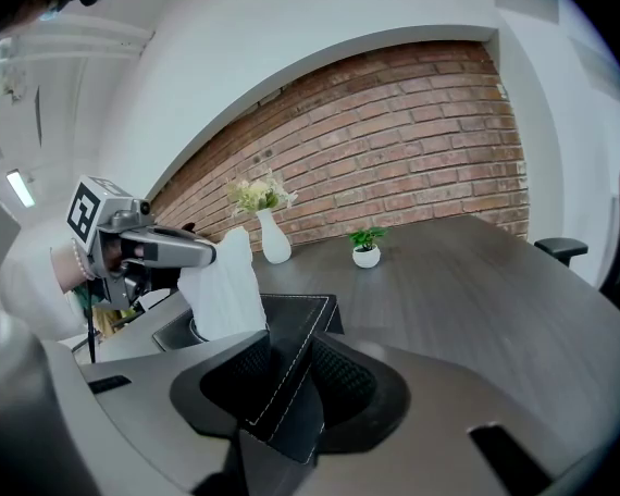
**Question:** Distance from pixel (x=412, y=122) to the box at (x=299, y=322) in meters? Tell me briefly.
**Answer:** Approximately 0.73 m.

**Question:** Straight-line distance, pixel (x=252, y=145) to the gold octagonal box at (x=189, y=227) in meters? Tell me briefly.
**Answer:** This photo doesn't show any gold octagonal box.

